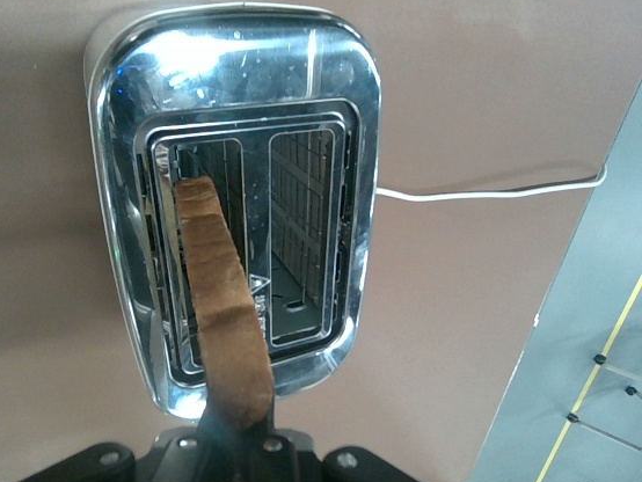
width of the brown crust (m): 0.020
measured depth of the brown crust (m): 0.151
